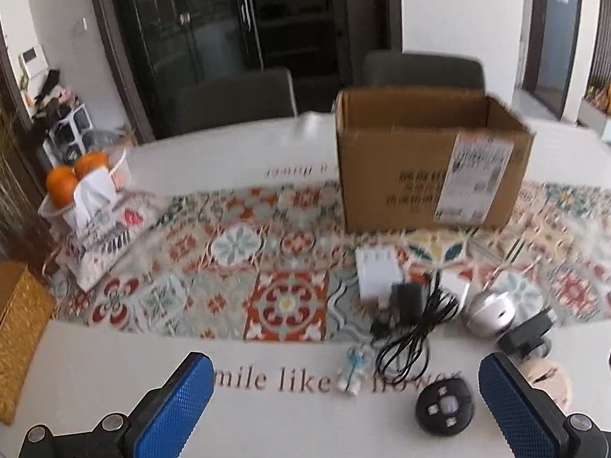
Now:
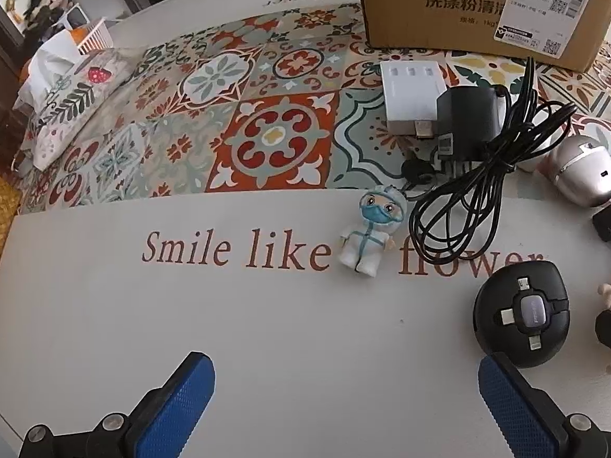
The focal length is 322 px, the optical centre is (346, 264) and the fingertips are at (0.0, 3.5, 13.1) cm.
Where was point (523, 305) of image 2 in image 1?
[441, 402]
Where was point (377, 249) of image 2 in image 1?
[358, 379]
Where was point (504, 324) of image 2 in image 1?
[431, 413]
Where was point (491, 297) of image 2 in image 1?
[423, 399]
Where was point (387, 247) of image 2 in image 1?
[363, 378]
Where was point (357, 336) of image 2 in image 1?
[349, 428]
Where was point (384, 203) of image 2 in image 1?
[361, 353]
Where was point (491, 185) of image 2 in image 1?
[419, 340]
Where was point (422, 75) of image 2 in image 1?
[383, 260]
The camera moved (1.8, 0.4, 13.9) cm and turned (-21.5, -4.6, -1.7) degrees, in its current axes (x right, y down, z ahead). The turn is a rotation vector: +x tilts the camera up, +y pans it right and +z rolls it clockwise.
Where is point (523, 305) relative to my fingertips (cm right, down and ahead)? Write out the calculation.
Match in image 1: (441, 402)
Lens distortion: too large to triangulate
Depth ≈ 14.0 cm
Right of the camera ≈ 8.7 cm
Down from the camera ≈ 2.0 cm
From the fingertips = (right, down, depth) − fingertips = (8.7, 2.0, 14.0) − (0.0, 3.5, 13.1) = (8.7, -1.5, 0.9) cm
Between the fingers? no
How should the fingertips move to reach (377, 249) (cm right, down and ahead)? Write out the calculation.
Match in image 1: (358, 379)
Lens distortion: small
Without the rotation = (358, 379) rotated by (21.5, 4.6, 1.7) degrees = (381, 255)
Disparity in y = 255 − 249 = 6 px, too small to triangulate
Depth ≈ 17.4 cm
Right of the camera = (x − centre x) × depth ÷ focal length = (377 − 346) × 17.4 ÷ 322 = 1.7 cm
Down from the camera = (y − centre y) × depth ÷ focal length = (249 − 264) × 17.4 ÷ 322 = -0.8 cm
From the fingertips = (right, down, depth) − fingertips = (1.7, -0.8, 17.4) − (0.0, 3.5, 13.1) = (1.7, -4.3, 4.3) cm
Between the fingers? no
